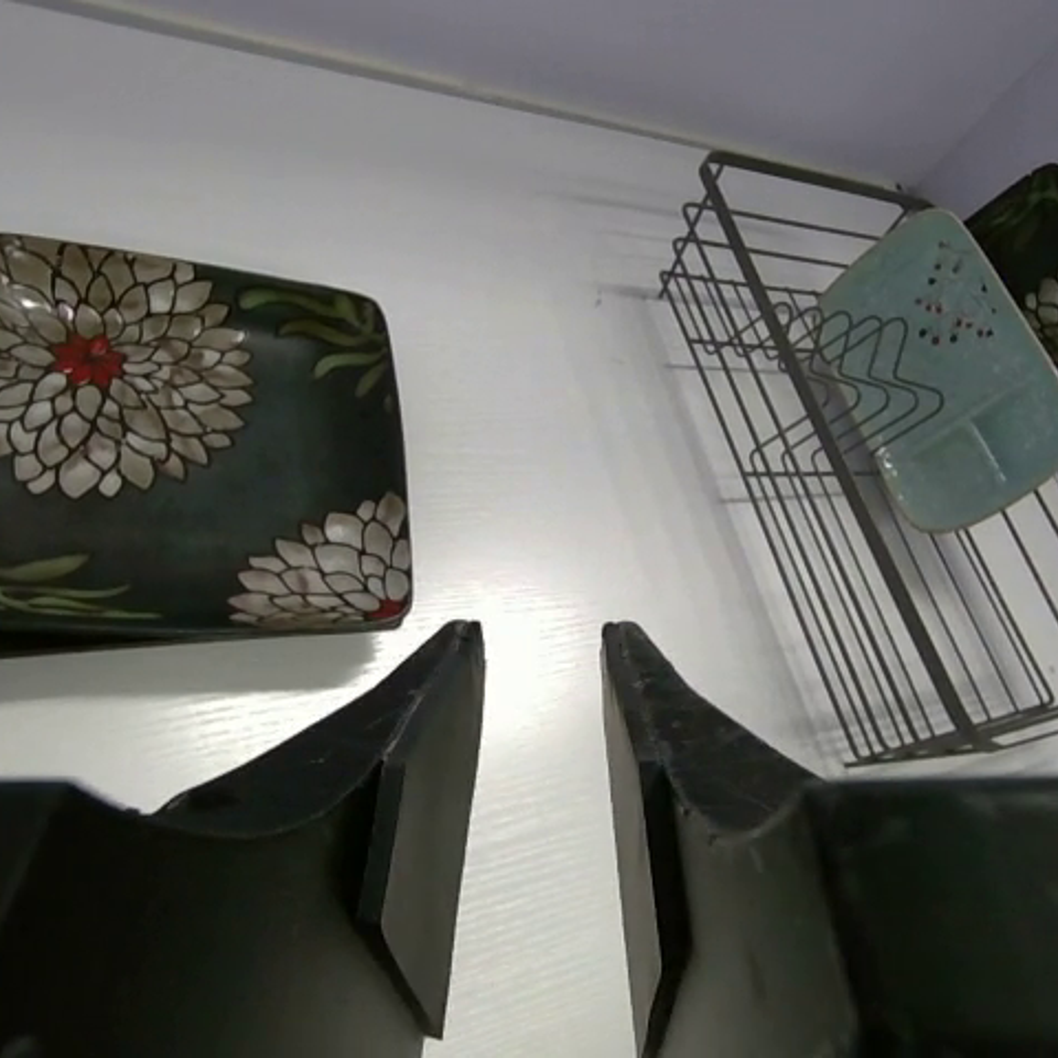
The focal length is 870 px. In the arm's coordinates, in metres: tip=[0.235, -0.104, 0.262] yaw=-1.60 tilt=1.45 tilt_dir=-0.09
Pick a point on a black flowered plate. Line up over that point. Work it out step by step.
Black flowered plate: pixel (166, 450)
Going straight down, the gripper lands at: (280, 877)
Error right in the picture ≈ -0.082 m
Error up in the picture ≈ 0.170 m
Picture right, in the arm's axes = (cos(yaw), sin(yaw)) = (cos(-1.60), sin(-1.60)) = (-0.029, -1.000)
Picture up, in the arm's axes = (-sin(yaw), cos(yaw)) = (1.000, -0.029)
Move = error right · picture right + error up · picture up = -0.082 · (-0.029, -1.000) + 0.170 · (1.000, -0.029) = (0.172, 0.077) m
Target = tip + move = (0.235, -0.104) + (0.172, 0.077) = (0.407, -0.027) m
Length of the move = √(0.172² + 0.077²) = 0.188 m
Lined up already (within 0.02 m)? 0.188 ≥ 0.02, so no
